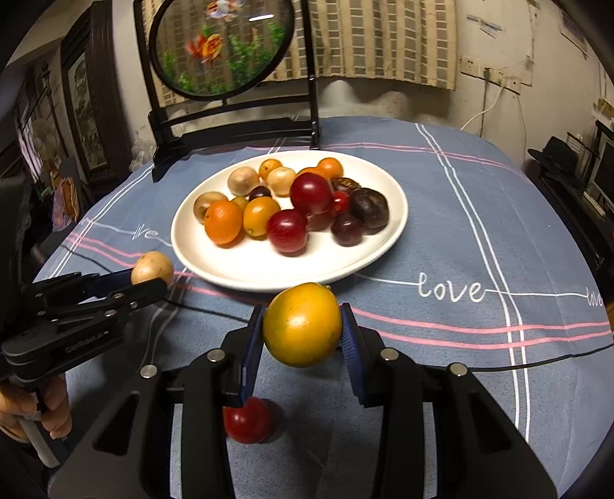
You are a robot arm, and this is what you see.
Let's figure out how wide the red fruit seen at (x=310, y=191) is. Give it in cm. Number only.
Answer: 3.8
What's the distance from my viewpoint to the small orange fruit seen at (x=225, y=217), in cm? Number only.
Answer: 21.5
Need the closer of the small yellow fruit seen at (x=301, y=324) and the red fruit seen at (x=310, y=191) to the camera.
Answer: small yellow fruit
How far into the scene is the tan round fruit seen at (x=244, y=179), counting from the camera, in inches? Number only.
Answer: 11.5
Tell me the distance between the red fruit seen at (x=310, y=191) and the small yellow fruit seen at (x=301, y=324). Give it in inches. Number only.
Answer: 5.4
